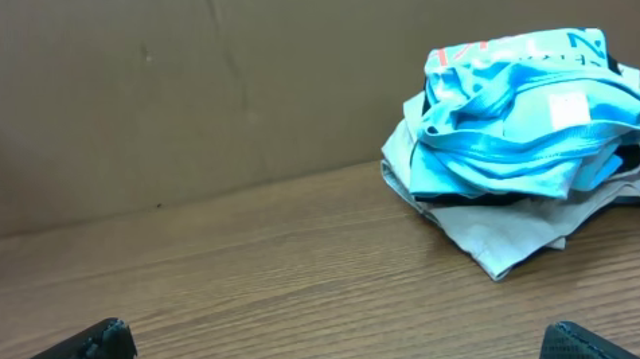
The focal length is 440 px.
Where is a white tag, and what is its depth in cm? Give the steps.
Position in the image: (569, 104)
Opposite edges: (550, 113), (588, 107)
Span in pixels = √((588 - 550)² + (113 - 107)²) = 38 px
True span ≈ 2.7 cm
Depth = focal length × true span / span in pixels = 440 × 2.7 / 38 = 31.3 cm
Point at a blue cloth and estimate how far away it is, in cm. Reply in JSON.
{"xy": [523, 113], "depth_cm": 34.1}
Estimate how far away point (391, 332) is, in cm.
33.7
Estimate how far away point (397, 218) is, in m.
0.482
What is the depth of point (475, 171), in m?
0.349
